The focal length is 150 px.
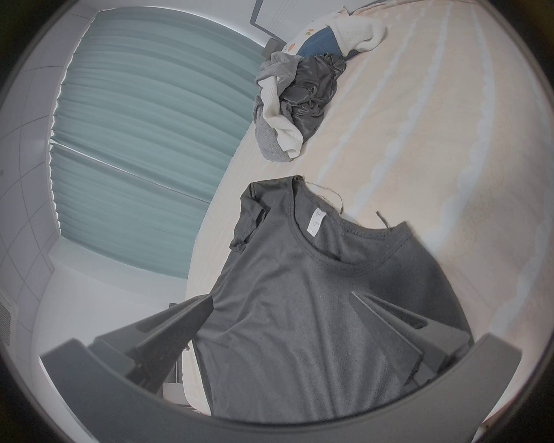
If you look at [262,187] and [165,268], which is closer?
[262,187]

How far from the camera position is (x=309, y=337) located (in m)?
0.12

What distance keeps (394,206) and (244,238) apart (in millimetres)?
265

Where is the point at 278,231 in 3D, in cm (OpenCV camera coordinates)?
(0.2, 1.5, 23.4)

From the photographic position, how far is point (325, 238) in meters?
0.16

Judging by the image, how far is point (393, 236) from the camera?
0.10 m

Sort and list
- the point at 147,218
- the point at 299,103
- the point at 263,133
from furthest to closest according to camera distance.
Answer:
the point at 147,218 > the point at 263,133 > the point at 299,103

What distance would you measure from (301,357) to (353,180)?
197 mm

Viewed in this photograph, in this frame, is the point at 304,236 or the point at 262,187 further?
the point at 262,187

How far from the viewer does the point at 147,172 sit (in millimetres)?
1249

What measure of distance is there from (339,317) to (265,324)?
113 millimetres

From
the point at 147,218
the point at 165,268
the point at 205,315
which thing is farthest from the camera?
the point at 165,268

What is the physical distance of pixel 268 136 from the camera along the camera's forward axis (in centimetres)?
26.8

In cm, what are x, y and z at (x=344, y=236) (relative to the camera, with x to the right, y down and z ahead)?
(6.6, 1.5, 13.7)

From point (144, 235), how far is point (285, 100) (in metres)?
2.36

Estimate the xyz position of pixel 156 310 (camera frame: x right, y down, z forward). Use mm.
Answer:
(-1971, 1456, 1816)

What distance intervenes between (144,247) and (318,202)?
2.56m

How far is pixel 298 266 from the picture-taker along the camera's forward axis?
0.576 ft

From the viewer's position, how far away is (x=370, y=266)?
106mm

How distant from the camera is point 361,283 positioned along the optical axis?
0.11 m

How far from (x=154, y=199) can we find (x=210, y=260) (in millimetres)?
1502

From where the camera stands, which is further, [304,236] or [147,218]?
[147,218]

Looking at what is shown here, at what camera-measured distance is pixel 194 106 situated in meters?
1.06
